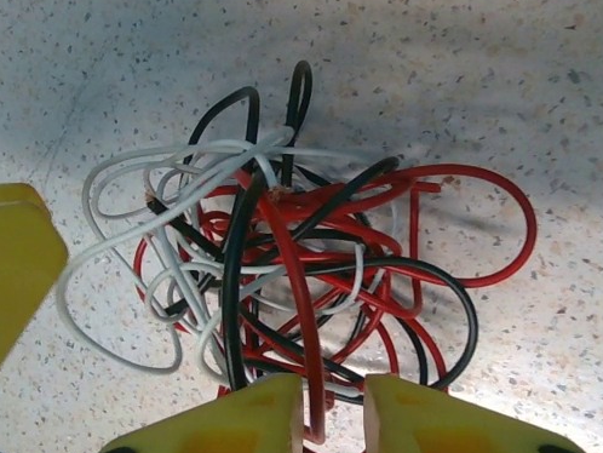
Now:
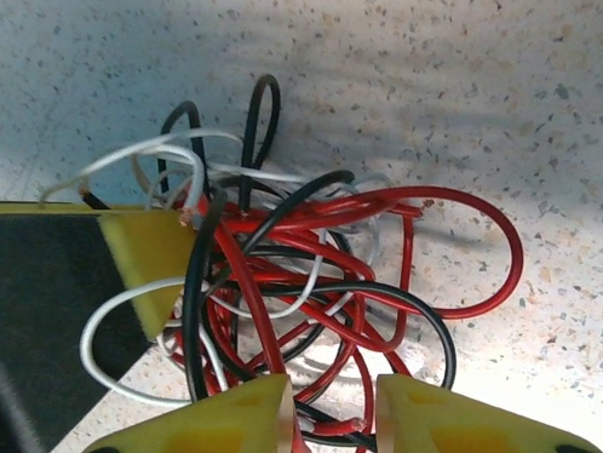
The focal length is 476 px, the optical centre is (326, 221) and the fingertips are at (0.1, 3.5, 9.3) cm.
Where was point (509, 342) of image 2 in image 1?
[520, 313]
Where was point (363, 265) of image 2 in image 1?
[393, 242]
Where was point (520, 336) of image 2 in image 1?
[531, 307]
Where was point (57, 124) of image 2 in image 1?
[84, 107]
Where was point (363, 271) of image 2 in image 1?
[393, 248]
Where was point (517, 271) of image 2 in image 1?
[530, 246]
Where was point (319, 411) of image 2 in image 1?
[349, 370]
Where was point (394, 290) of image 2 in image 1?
[423, 264]
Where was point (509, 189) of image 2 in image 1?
[522, 167]
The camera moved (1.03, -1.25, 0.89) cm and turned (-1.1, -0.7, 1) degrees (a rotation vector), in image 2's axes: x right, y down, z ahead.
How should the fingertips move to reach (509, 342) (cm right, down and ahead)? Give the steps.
In image 1: (520, 313)
Lens distortion: small
Without the rotation = (520, 313) rotated by (1.1, 0.7, -1) degrees = (528, 301)
Parallax in y = 301 - 342 = -41 px
Pixels from centre = 301 - 221 = 80 px
Depth = (focal length × move down - pixels from centre × move ahead) / parallax = (476 × (-1.25) - 80 × 0.89) / (-41) = (-595 - 71.2) / (-41) = -666.2 / (-41) = 16.2 cm
Right of the camera = (x - centre x) × depth / focal length = (509 - 326) × 16.2 / 476 = 6.2 cm
Down from the camera = (y - centre y) × depth / focal length = (342 - 221) × 16.2 / 476 = 4.1 cm
Offset = (right, down, depth) - fingertips = (6.2, 4.1, 16.2) - (0.1, 3.5, 9.3) = (6.1, 0.6, 6.9) cm
Is that point where the fingertips would close? no
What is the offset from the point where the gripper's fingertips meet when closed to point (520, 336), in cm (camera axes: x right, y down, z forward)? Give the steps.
In image 1: (531, 307)
Lens distortion: small
Without the rotation = (531, 307) rotated by (1.1, 0.7, -1) degrees = (539, 294)
Parallax in y = 294 - 336 = -42 px
Pixels from centre = 294 - 221 = 73 px
Depth = (focal length × move down - pixels from centre × move ahead) / parallax = (476 × (-1.25) - 73 × 0.89) / (-42) = (-595 - 64.97) / (-42) = -659.97 / (-42) = 15.7 cm
Right of the camera = (x - centre x) × depth / focal length = (520 - 326) × 15.7 / 476 = 6.4 cm
Down from the camera = (y - centre y) × depth / focal length = (336 - 221) × 15.7 / 476 = 3.8 cm
Offset = (right, down, depth) - fingertips = (6.4, 3.8, 15.7) - (0.1, 3.5, 9.3) = (6.3, 0.3, 6.4) cm
Is that point where the fingertips would close? no
